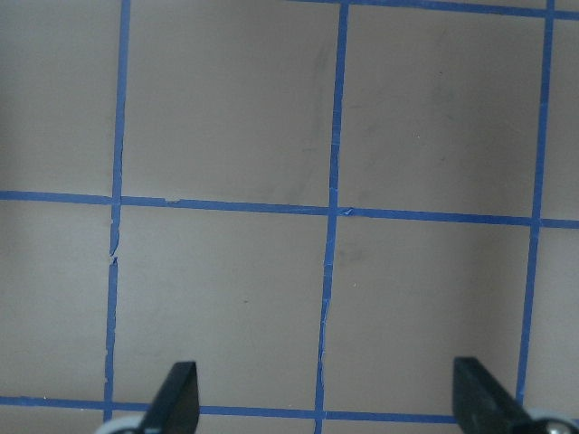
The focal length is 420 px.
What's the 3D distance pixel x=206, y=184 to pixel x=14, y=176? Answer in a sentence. The segment joining pixel x=206, y=184 and pixel x=14, y=176 has a length of 21.6 centimeters.
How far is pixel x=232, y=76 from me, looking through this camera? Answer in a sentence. Measured from the camera, pixel x=232, y=76 is 47.1 centimeters away.
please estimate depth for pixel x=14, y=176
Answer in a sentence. Relative to the camera, pixel x=14, y=176 sits at a depth of 47.0 centimeters.
